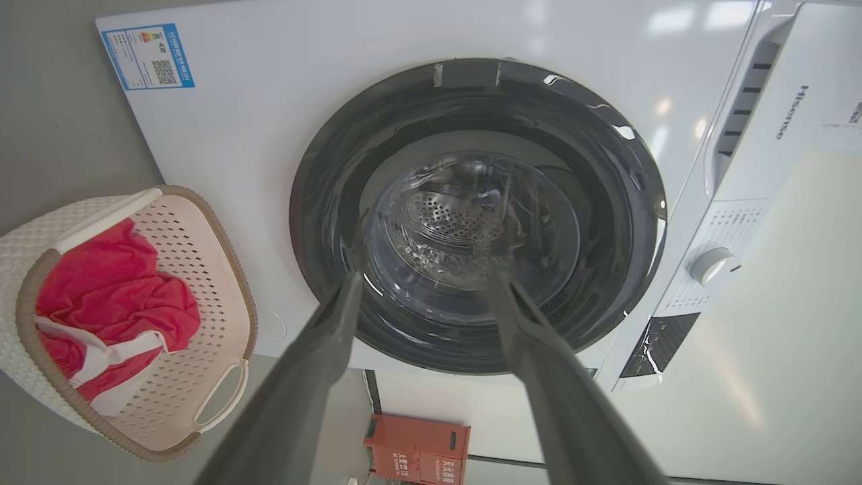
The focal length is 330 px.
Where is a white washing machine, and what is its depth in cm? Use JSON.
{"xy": [435, 143], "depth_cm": 41.0}
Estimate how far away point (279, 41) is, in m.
0.385
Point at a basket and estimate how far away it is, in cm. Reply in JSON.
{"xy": [157, 428], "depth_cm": 43.4}
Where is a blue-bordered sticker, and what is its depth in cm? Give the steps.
Position in the image: (145, 48)
Opposite edges: (144, 26), (151, 88)
Size in pixels = sqrt((151 - 144)^2 + (88 - 26)^2) = 62 px
Actual size: about 7.4 cm
Depth = focal length * actual size / size in pixels = 330 * 7.4 / 62 = 39.4 cm
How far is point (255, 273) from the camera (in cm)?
60.2
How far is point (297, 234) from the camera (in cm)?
51.7
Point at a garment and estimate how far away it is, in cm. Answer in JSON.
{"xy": [118, 315], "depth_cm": 41.1}
